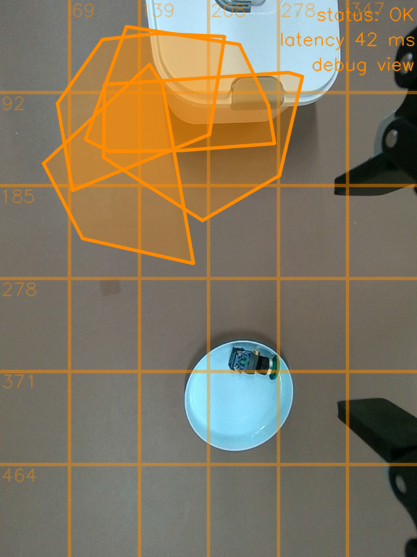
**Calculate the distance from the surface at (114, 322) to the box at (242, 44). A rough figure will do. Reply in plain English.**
As the crow flies, the surface at (114, 322) to the box at (242, 44) is 421 mm.

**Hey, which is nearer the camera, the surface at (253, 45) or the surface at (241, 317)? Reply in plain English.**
In the comparison between the surface at (253, 45) and the surface at (241, 317), the closer to the camera is the surface at (253, 45).

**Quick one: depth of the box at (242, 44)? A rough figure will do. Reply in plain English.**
The camera is separated from the box at (242, 44) by 400 mm.

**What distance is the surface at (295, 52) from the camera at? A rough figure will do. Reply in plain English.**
Along the camera's viewing axis, the surface at (295, 52) is 411 mm out.

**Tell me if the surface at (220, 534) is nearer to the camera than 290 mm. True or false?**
False.

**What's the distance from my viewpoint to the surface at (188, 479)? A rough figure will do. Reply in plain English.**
The surface at (188, 479) has a depth from the camera of 587 mm.

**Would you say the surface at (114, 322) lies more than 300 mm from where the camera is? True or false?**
True.

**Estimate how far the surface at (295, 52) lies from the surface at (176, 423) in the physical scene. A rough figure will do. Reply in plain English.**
From the surface at (176, 423) to the surface at (295, 52) it is 565 mm.

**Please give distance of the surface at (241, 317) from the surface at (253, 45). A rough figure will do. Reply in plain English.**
Measured point to point, the surface at (241, 317) and the surface at (253, 45) are 387 mm apart.

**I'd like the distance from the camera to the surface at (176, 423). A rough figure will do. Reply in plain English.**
The estimated depth of the surface at (176, 423) from the camera is 577 mm.

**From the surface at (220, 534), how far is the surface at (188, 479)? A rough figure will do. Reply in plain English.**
The distance separating the surface at (220, 534) and the surface at (188, 479) is roughly 119 mm.

